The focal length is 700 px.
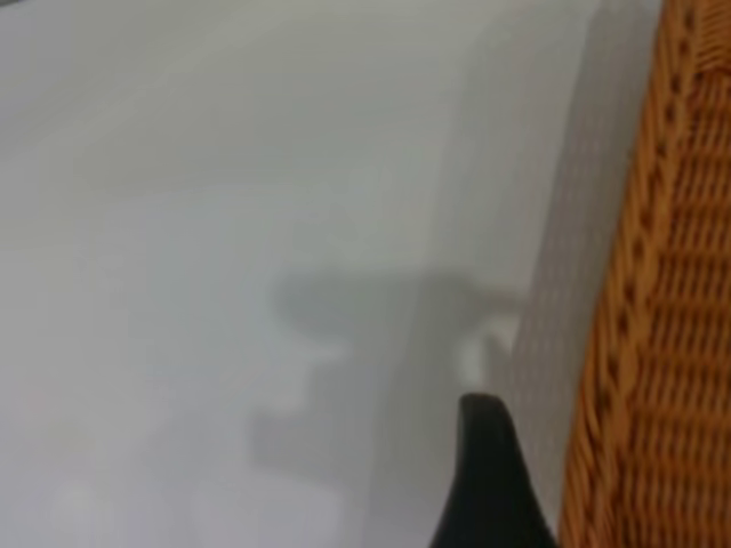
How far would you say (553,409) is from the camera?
0.349 metres

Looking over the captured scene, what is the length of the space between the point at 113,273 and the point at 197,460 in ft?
0.353

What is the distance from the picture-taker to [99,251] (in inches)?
14.69

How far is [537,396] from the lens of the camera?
0.350 metres

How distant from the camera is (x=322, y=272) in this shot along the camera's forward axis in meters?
0.366

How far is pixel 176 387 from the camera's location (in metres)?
0.361

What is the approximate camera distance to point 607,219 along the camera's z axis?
0.363 m

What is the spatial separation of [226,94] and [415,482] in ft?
0.750

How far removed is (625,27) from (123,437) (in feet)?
1.111

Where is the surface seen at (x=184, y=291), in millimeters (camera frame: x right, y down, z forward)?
(-99, 5, 367)

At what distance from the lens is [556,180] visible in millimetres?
366

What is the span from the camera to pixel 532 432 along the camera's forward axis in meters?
0.347

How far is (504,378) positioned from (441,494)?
0.066 metres

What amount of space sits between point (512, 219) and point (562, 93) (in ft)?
0.243

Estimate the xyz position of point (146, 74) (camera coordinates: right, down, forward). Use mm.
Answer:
(-124, -114, 388)

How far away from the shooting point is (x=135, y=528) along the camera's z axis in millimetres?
352

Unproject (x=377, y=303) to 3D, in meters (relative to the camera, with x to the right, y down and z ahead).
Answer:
(0.002, 0.011, 0.362)

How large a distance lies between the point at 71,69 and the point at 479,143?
22.7 cm
